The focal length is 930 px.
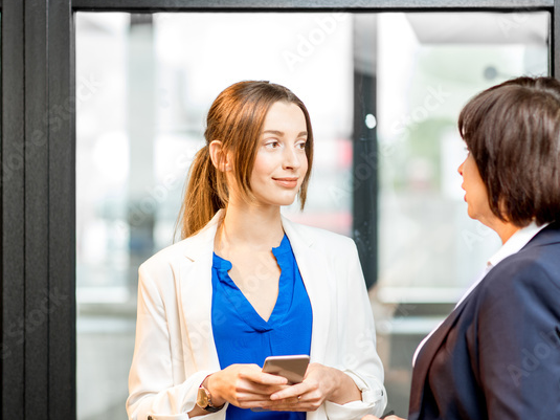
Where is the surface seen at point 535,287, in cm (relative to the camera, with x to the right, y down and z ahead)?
(39, 12, 145)

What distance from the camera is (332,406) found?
2061 mm

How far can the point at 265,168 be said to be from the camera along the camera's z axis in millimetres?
2041

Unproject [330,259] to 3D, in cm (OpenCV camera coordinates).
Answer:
(12, 11, 215)

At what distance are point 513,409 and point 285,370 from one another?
0.51 meters

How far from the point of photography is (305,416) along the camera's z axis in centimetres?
207

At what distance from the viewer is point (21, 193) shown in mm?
2832

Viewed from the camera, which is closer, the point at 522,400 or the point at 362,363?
the point at 522,400

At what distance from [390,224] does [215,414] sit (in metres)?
1.17

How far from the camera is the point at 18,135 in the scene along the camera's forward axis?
9.26 ft

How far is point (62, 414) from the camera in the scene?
2.84 meters

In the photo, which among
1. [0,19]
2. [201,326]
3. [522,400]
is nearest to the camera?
[522,400]

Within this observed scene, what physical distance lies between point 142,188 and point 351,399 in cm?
120

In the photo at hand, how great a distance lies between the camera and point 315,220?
3.04 m

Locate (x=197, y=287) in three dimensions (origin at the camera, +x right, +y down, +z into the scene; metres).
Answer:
(-0.18, 0.17, 2.06)

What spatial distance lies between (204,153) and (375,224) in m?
0.93

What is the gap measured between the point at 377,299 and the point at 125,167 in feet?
3.01

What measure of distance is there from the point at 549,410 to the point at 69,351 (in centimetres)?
176

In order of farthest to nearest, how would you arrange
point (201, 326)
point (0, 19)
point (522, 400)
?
point (0, 19) → point (201, 326) → point (522, 400)

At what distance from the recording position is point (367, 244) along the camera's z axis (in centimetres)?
301

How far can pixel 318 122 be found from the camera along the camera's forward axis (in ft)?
9.85

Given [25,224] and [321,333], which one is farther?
[25,224]

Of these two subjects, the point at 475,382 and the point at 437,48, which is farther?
the point at 437,48
